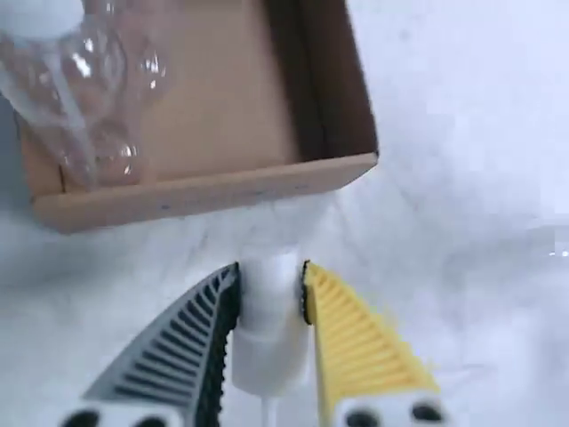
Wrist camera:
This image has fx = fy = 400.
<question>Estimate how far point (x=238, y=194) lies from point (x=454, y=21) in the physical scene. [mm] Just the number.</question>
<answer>223</answer>
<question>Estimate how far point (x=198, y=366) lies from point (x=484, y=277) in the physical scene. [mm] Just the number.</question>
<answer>219</answer>
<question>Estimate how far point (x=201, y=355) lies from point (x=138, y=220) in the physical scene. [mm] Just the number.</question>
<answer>136</answer>
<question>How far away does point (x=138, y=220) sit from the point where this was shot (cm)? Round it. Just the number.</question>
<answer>21</answer>
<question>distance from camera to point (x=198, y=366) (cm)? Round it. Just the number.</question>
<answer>9</answer>
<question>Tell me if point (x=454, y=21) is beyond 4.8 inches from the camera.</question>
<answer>Yes.</answer>
